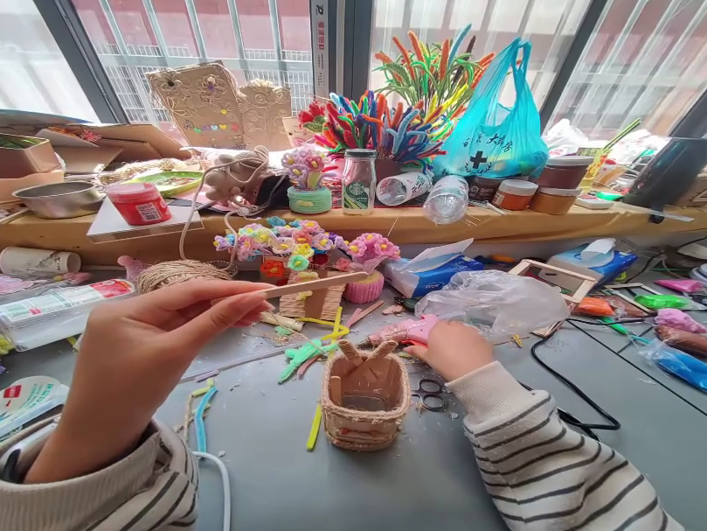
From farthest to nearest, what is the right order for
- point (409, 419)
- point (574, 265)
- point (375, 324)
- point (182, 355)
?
point (574, 265)
point (375, 324)
point (409, 419)
point (182, 355)

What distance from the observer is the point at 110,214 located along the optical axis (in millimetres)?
403

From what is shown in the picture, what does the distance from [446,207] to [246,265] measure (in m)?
0.371

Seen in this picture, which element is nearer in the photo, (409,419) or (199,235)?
(409,419)

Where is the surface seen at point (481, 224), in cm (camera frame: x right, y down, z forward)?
(22.6, -9.5, 50.0)

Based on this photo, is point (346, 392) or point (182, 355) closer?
point (182, 355)

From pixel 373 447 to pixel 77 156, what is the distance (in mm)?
1178

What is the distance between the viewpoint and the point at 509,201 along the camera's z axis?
524mm

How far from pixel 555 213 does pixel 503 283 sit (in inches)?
14.07

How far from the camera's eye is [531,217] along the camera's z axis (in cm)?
51.4

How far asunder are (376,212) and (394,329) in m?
0.263

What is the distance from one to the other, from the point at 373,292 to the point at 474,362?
0.695 feet

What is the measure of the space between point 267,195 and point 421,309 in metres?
0.350

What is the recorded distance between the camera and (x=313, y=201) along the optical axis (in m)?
0.440

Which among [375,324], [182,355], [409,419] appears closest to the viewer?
[182,355]

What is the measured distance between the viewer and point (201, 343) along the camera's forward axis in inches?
5.30

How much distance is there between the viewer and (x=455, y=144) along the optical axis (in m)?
0.572

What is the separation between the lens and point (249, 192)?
0.464 metres

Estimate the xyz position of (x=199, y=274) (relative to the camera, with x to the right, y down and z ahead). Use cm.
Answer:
(-19.7, 1.5, 34.9)

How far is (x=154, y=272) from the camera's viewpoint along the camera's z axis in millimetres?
329

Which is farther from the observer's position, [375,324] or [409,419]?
[375,324]

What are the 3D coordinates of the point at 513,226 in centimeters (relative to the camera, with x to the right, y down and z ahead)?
(29.1, -9.3, 51.6)

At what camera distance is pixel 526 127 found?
50.4 centimetres
